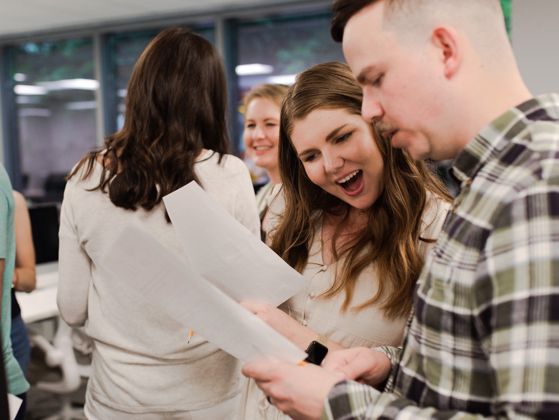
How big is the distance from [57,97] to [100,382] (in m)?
6.99

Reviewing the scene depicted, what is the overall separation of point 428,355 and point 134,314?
3.01ft

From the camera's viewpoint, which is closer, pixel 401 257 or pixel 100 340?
pixel 401 257

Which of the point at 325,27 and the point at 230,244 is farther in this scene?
the point at 325,27

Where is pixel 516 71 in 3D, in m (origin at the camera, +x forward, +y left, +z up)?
(0.73, -0.30, 0.17)

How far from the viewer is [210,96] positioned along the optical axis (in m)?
1.53

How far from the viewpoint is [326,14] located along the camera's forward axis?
613 cm

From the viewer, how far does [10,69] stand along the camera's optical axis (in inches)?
314

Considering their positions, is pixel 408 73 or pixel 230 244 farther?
pixel 230 244

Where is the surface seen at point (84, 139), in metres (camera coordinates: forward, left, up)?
(7.57, 2.57, 0.93)

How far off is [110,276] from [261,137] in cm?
131

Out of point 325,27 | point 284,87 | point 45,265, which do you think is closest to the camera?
point 284,87

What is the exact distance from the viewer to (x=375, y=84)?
772 millimetres

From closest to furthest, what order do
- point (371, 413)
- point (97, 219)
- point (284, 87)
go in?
1. point (371, 413)
2. point (97, 219)
3. point (284, 87)

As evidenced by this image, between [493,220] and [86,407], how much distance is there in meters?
1.31

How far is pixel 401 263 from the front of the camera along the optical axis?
116cm

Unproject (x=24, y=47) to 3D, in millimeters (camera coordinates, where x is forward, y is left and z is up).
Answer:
(7839, 3492, 2223)

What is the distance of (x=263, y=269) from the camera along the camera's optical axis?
3.37 feet

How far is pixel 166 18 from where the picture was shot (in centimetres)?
667

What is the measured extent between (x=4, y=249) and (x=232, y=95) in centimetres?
539

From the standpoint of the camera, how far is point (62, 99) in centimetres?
767

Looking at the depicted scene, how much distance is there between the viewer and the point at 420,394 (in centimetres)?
70

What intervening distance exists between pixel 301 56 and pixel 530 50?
2506mm
